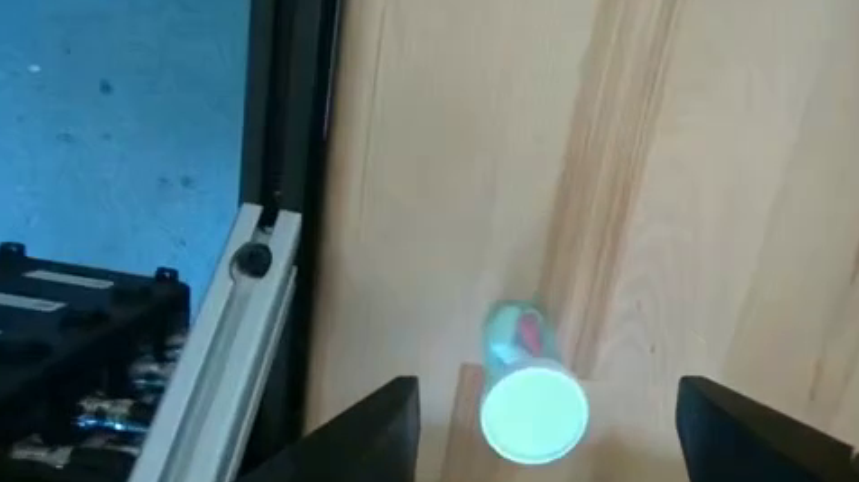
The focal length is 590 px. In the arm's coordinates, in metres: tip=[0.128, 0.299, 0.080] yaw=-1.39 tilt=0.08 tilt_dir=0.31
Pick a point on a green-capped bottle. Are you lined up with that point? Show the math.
Green-capped bottle: at (533, 412)
Spot straight below the gripper: (536, 278)
Error right in the image ≈ -0.003 m
Error up in the image ≈ -0.017 m
Image right, in the arm's axes = (cos(yaw), sin(yaw)) = (cos(-1.39), sin(-1.39)) = (0.180, -0.984)
Image up, in the arm's axes = (-sin(yaw), cos(yaw)) = (0.984, 0.180)
Move = error right * image right + error up * image up = -0.003 * (0.180, -0.984) + (-0.017) * (0.984, 0.180) = (-0.017, 0.000) m
Goal = tip + move = (0.128, 0.299) + (-0.017, 0.000) = (0.111, 0.299) m
Length of the move = sqrt((-0.017)^2 + 0.000^2) = 0.017 m
Lined up (within 0.02 m)? 0.017 < 0.02, so yes
